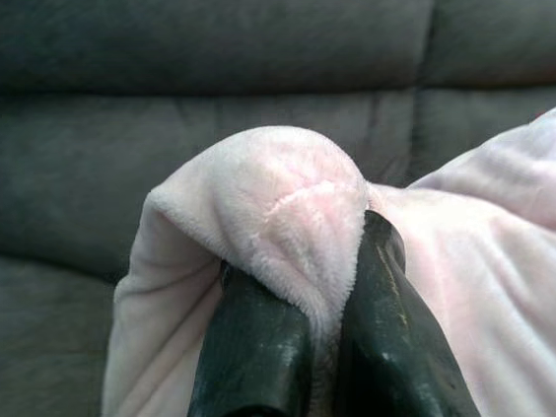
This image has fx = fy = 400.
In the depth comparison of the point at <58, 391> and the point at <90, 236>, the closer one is the point at <58, 391>.
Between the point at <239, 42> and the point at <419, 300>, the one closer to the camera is the point at <419, 300>.
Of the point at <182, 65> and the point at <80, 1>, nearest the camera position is the point at <80, 1>.
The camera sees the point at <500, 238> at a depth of 4.7 inches.
